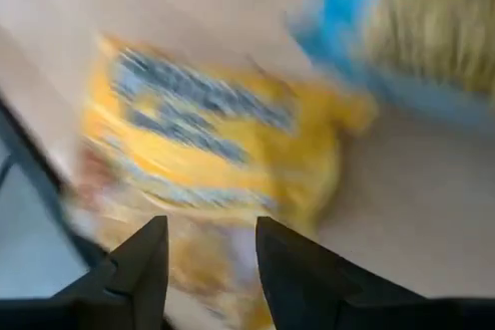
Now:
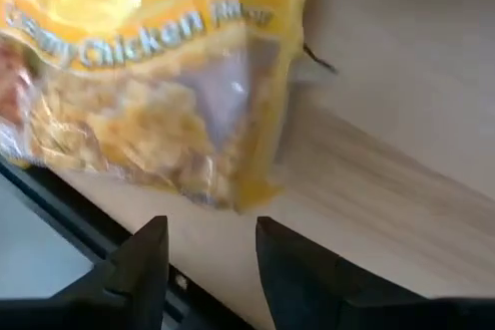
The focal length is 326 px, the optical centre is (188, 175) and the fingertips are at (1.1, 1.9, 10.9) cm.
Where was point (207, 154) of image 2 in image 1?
[230, 290]
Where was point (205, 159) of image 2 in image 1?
[228, 293]
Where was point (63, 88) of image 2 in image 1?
[135, 203]
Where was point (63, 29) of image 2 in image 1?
[144, 162]
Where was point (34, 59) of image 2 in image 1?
[116, 171]
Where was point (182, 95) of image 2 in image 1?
[220, 241]
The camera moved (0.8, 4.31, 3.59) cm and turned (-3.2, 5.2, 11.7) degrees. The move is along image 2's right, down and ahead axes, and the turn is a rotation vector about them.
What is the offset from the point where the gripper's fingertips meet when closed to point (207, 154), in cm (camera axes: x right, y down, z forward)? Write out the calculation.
Same point in image 1: (230, 290)
Lens distortion: small
With the camera's turn undone = (230, 290) rotated by (3.2, -5.2, -11.7) degrees = (220, 261)
Shift in y = 261 - 154 = 107 px
Pixels from centre = 261 - 175 = 86 px
Depth = (focal length * move down - pixels from centre * move ahead) / shift = (326 * 4.31 - 86 * 3.59) / 107 = (1405.06 - 308.74) / 107 = 1096.32 / 107 = 10.2 cm
Right of the camera = (x - centre x) * depth / focal length = (207 - 188) * 10.2 / 326 = 0.6 cm
Down from the camera = (y - centre y) * depth / focal length = (154 - 175) * 10.2 / 326 = -0.7 cm
Offset = (right, down, depth) - fingertips = (0.6, -0.7, 10.2) - (1.1, 1.9, 10.9) = (-0.5, -2.6, -0.7) cm
Between the fingers? no
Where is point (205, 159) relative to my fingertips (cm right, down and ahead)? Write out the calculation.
Same point in image 1: (228, 293)
Lens distortion: small
With the camera's turn undone = (228, 293) rotated by (3.2, -5.2, -11.7) degrees = (219, 265)
Shift in y = 265 - 159 = 106 px
Pixels from centre = 265 - 175 = 90 px
Depth = (focal length * move down - pixels from centre * move ahead) / shift = (326 * 4.31 - 90 * 3.59) / 106 = (1405.06 - 323.1) / 106 = 1081.96 / 106 = 10.2 cm
Right of the camera = (x - centre x) * depth / focal length = (205 - 188) * 10.2 / 326 = 0.5 cm
Down from the camera = (y - centre y) * depth / focal length = (159 - 175) * 10.2 / 326 = -0.5 cm
Offset = (right, down, depth) - fingertips = (0.5, -0.5, 10.2) - (1.1, 1.9, 10.9) = (-0.6, -2.4, -0.7) cm
Between the fingers? no
